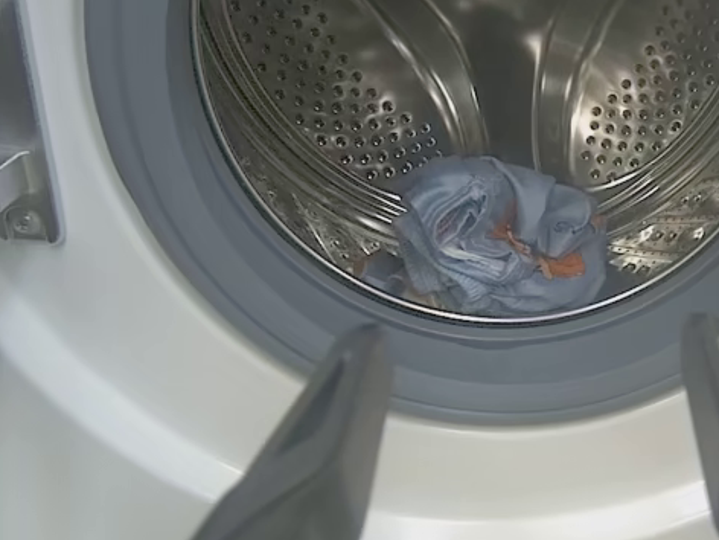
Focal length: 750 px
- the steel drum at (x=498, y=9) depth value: 60.6 centimeters
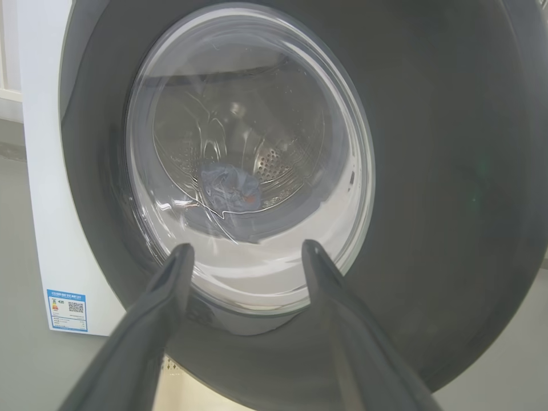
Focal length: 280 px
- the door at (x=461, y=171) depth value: 16.5 centimeters
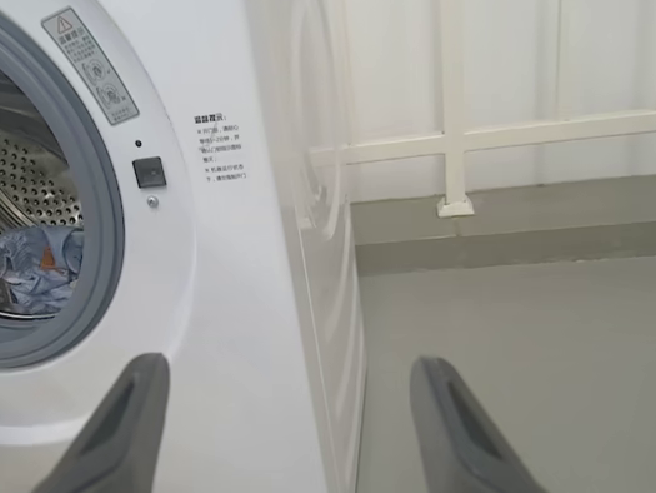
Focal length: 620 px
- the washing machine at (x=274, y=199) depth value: 43.5 centimeters
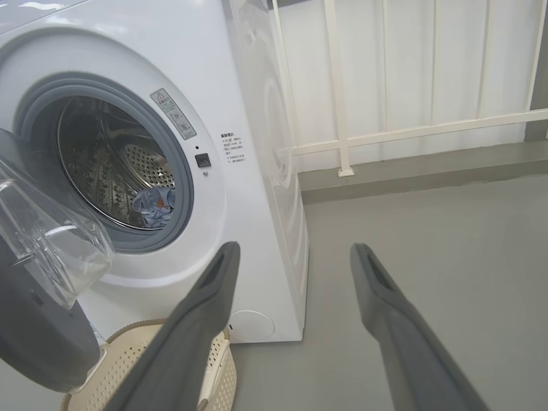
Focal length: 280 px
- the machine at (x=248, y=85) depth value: 43.1 centimeters
